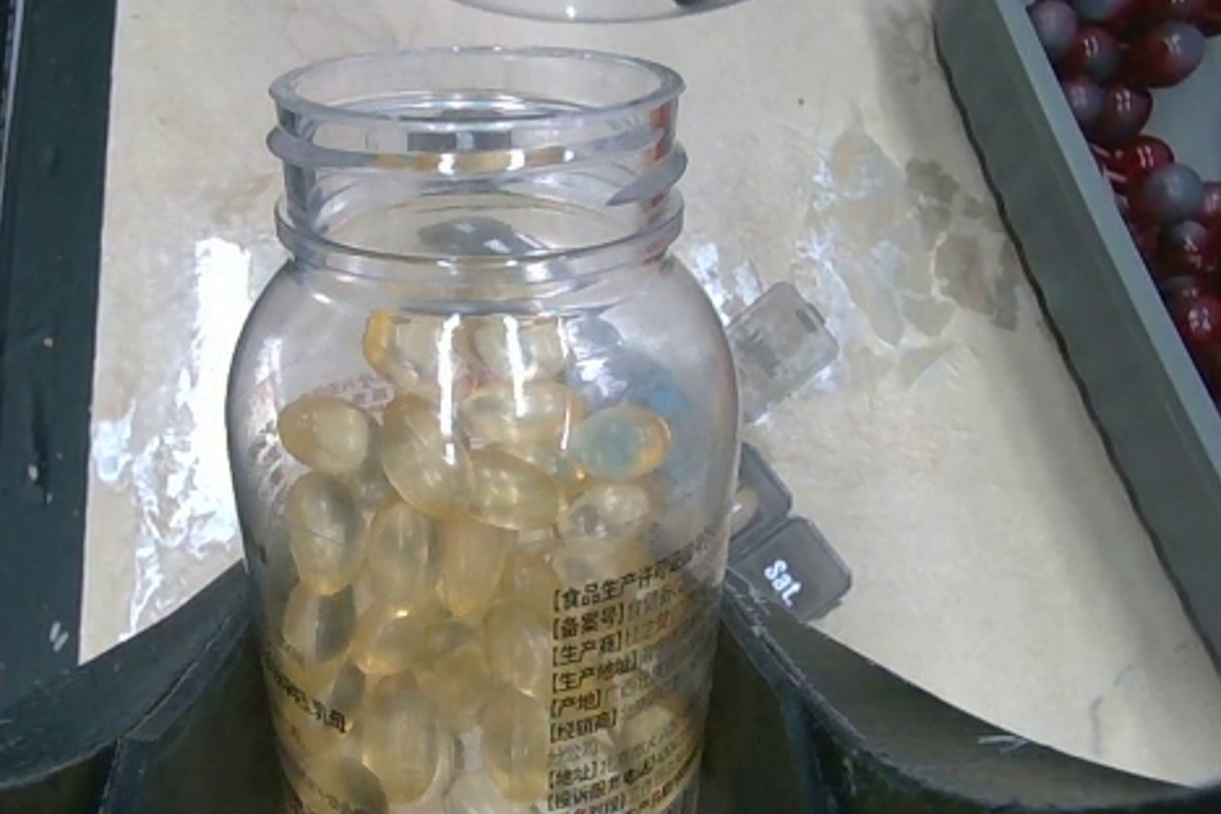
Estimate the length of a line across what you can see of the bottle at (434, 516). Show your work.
True size ≈ 4.7 cm
Edges: (241, 516), (726, 516)
Apparent size = 726 - 241 = 485 px
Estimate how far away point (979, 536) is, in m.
0.331
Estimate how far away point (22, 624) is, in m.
0.312
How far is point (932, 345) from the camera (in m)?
0.349
